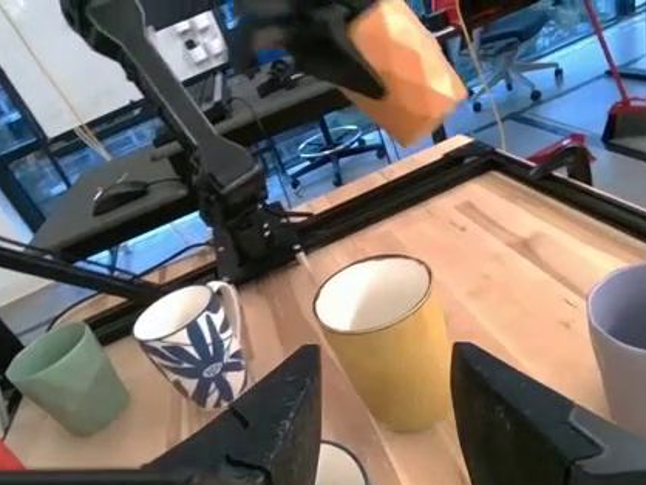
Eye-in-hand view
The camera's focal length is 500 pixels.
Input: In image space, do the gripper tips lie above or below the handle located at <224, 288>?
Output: Below.
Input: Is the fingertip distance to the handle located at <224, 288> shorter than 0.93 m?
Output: Yes.
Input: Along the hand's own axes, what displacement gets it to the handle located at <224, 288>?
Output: Left 0.134 m, down 0.138 m, forward 0.393 m.
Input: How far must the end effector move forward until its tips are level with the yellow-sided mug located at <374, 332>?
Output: 0.206 m.
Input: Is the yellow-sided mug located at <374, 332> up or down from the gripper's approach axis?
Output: Down.
